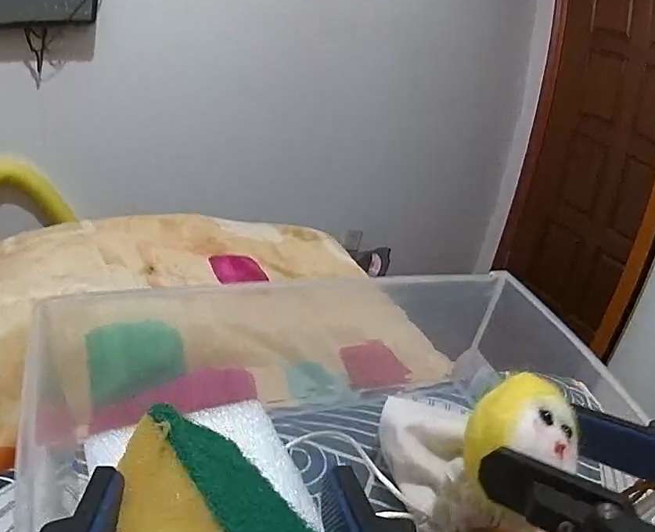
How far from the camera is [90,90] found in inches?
47.24

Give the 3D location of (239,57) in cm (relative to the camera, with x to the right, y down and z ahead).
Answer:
(-24.1, -66.1, 139.5)

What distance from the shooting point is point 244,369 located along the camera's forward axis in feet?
0.742

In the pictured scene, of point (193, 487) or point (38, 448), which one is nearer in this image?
point (193, 487)

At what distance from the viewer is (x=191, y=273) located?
68.7cm

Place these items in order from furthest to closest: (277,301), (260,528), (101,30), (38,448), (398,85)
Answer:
(398,85), (101,30), (277,301), (38,448), (260,528)

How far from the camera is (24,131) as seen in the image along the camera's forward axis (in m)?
1.139

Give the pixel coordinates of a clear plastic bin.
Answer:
(523, 312)

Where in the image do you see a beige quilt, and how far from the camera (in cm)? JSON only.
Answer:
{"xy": [163, 258], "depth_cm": 68.9}

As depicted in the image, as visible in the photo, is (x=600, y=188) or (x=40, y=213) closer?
(x=40, y=213)

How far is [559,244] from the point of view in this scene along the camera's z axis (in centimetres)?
205.0

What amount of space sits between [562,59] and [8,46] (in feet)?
7.211

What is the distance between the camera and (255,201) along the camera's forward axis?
1.638m

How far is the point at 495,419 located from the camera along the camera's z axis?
6.27 inches

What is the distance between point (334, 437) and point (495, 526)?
103mm

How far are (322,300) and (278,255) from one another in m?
0.607

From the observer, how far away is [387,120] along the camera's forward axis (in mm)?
1781

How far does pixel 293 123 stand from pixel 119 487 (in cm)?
158.6

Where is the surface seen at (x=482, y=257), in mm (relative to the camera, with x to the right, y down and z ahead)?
(810, -67, 2431)
